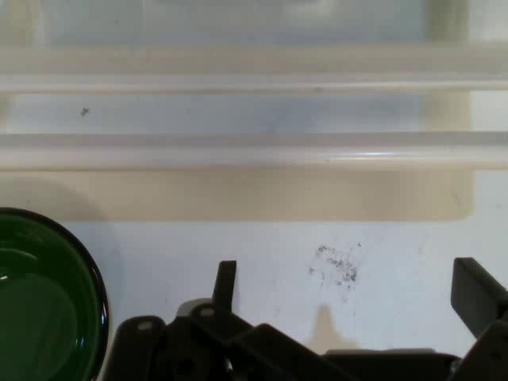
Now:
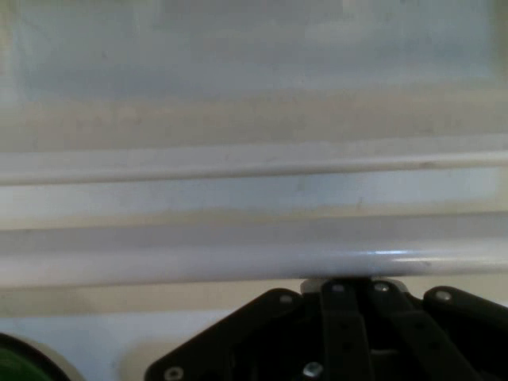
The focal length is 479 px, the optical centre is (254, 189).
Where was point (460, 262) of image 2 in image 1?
[346, 157]
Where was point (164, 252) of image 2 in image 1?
[157, 147]
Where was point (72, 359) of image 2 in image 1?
hidden
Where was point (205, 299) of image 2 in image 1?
[188, 216]
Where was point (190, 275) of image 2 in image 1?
[173, 163]
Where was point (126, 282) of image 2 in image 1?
[131, 168]
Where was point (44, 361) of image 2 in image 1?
[67, 237]
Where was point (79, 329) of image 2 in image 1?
[90, 233]
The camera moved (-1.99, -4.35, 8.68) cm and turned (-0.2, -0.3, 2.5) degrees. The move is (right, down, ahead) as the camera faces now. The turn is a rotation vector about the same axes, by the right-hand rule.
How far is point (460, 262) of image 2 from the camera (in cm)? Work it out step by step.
In image 1: (346, 157)
Lens distortion: small
With the camera's turn undone = (346, 157) rotated by (0.2, 0.3, -2.5) degrees = (347, 151)
Disparity in x = 347 - 460 = -113 px
Pixels from centre = 347 - 254 = 93 px
Depth = (focal length · move right - pixels from centre · move ahead) / disparity = (479 · (-1.99) - 93 · 8.68) / (-113) = (-953.21 - 807.24) / (-113) = -1760.45 / (-113) = 15.6 cm
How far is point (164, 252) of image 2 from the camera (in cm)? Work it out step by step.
In image 1: (157, 147)
Lens distortion: small
With the camera's turn undone = (157, 147) rotated by (0.2, 0.3, -2.5) degrees = (158, 150)
Disparity in y = 150 - 252 = -102 px
Pixels from centre = 150 - 189 = -39 px
Depth = (focal length · move down - pixels from centre · move ahead) / disparity = (479 · (-4.35) - (-39) · 8.68) / (-102) = (-2083.65 - (-338.52)) / (-102) = -1745.13 / (-102) = 17.1 cm
